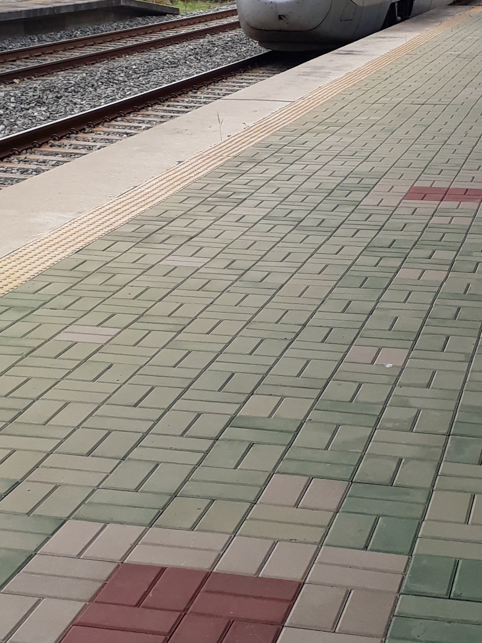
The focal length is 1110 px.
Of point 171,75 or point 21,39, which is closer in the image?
point 171,75

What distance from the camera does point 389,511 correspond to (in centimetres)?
322

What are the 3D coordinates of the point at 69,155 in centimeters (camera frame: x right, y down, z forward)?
(-142, -137, 915)

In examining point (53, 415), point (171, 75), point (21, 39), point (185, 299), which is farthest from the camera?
point (21, 39)

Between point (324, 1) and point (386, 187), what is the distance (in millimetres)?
7241

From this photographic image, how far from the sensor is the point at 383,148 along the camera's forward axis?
8249 millimetres

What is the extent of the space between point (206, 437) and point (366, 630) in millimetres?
1132

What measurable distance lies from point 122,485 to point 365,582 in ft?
2.83

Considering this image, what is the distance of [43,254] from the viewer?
5699 mm

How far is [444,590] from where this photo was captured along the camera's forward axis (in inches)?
112

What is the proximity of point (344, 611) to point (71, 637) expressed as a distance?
2.18 feet

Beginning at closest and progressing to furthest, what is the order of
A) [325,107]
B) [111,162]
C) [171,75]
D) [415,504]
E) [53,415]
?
[415,504], [53,415], [111,162], [325,107], [171,75]

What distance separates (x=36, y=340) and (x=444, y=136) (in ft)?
16.5

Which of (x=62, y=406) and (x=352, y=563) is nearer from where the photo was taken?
(x=352, y=563)

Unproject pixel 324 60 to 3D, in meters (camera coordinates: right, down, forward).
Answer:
(1.01, -3.16, 13.28)

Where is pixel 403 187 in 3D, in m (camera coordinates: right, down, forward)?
(1.04, -0.86, 7.07)

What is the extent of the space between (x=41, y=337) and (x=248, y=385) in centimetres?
98

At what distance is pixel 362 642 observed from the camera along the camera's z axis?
265cm

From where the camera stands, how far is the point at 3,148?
29.9 feet

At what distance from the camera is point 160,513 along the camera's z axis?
127 inches

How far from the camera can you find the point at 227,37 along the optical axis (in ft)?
63.8

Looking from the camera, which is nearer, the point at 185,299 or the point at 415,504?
the point at 415,504

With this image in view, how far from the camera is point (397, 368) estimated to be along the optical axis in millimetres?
4224
